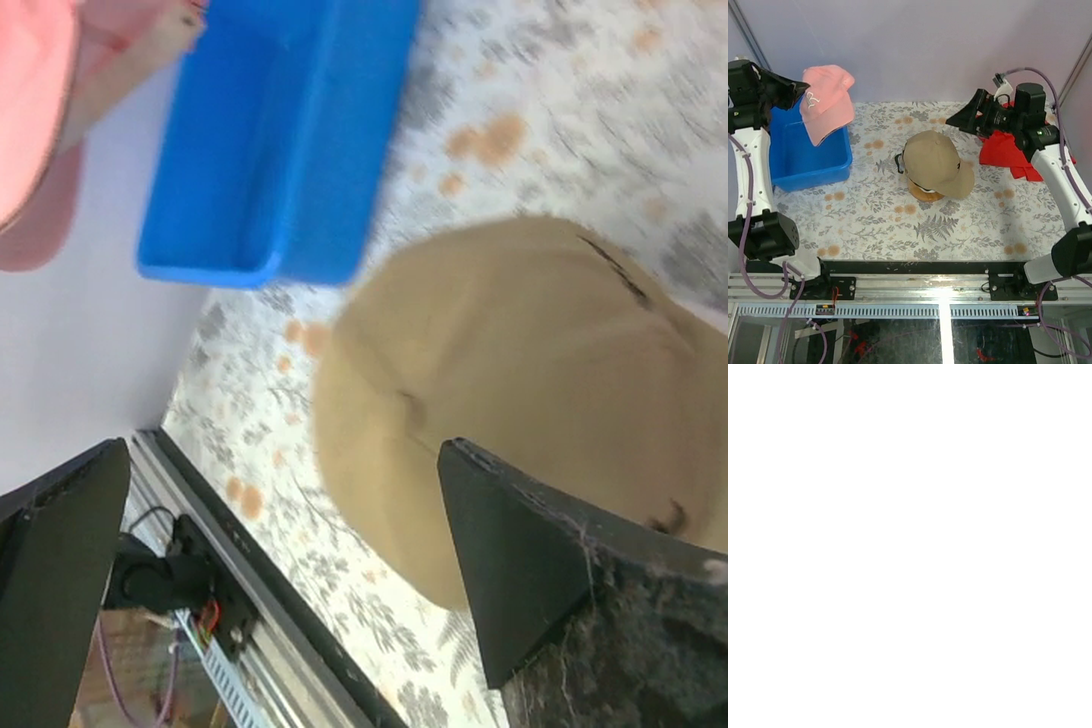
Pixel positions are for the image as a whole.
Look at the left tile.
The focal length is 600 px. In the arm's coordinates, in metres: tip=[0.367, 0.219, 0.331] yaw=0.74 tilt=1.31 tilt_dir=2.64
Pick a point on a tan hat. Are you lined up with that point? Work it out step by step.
Tan hat: at (525, 381)
Going straight down, the gripper lands at: (704, 499)
Error right in the picture ≈ 0.014 m (measured parallel to the ground, though from here the point appears left of the landing spot)
Error up in the picture ≈ 0.032 m
Picture right, in the arm's axes = (cos(yaw), sin(yaw)) = (cos(0.74), sin(0.74)) = (0.738, 0.674)
Picture up, in the arm's axes = (-sin(yaw), cos(yaw)) = (-0.674, 0.738)
Move = error right × picture right + error up × picture up = 0.014 × (0.738, 0.674) + 0.032 × (-0.674, 0.738) = (-0.011, 0.033) m
Goal = tip + move = (0.367, 0.219) + (-0.011, 0.033) = (0.356, 0.252) m
Length of the move = √((-0.011)² + 0.033²) = 0.035 m
Lined up (within 0.02 m)? 0.035 ≥ 0.02, so no
